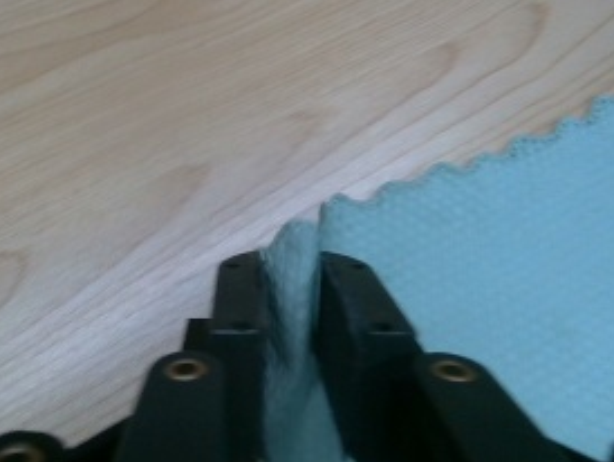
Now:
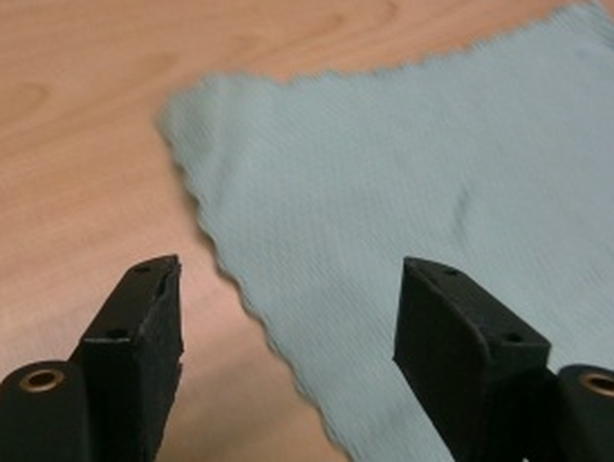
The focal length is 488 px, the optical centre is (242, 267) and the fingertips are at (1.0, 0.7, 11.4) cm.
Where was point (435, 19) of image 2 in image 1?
[611, 24]
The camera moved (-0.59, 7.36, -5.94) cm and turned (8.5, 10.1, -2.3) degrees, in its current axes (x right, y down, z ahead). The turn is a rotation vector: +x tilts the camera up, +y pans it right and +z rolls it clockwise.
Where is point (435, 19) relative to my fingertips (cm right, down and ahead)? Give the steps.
Same point in image 1: (611, 24)
Lens distortion: small
Without the rotation = (611, 24) rotated by (-8.5, -10.1, 2.3) degrees = (482, 139)
Parallax in y = 139 − 19 = 120 px
Pixels from centre = 139 − 267 = -128 px
Depth = (focal length × move down − pixels from centre × move ahead) ÷ parallax = (488 × 7.36 − (-128) × (-5.94)) ÷ 120 = (3591.68 − 760.32) ÷ 120 = 2831.36 ÷ 120 = 23.6 cm
Right of the camera = (x − centre x) × depth ÷ focal length = (435 − 242) × 23.6 ÷ 488 = 9.3 cm
Down from the camera = (y − centre y) × depth ÷ focal length = (19 − 267) × 23.6 ÷ 488 = -12.0 cm
Offset = (right, down, depth) − fingertips = (9.3, -12.0, 23.6) − (1.0, 0.7, 11.4) = (8.3, -12.7, 12.2) cm
Would closing now pinch that exact spot? no
